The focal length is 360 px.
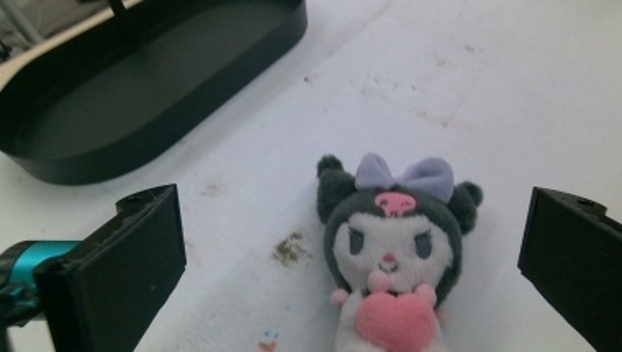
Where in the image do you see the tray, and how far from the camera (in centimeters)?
[174, 138], 26.4 centimeters

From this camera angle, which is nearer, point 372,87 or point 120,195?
point 120,195

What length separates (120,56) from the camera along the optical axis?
345 mm

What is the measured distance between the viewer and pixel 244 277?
0.654 ft

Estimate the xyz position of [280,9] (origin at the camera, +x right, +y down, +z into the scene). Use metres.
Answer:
(-0.032, -0.176, 0.374)

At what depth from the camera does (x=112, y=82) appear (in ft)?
1.056

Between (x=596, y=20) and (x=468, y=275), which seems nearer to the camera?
(x=468, y=275)

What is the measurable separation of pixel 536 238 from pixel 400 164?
154 millimetres

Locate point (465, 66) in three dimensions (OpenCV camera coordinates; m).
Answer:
(0.130, -0.092, 0.296)

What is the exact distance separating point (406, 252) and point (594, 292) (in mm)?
80

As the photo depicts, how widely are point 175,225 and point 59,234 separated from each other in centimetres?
19.1

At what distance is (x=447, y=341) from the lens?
0.170 meters

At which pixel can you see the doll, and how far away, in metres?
(390,254), 0.149 metres

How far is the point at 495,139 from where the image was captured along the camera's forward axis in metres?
0.244

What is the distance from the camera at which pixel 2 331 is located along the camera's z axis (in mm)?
55

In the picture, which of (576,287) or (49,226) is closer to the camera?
(576,287)

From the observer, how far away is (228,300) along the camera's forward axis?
0.192 m

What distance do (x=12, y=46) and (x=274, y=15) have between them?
5.857ft

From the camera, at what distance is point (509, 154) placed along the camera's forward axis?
0.236 meters
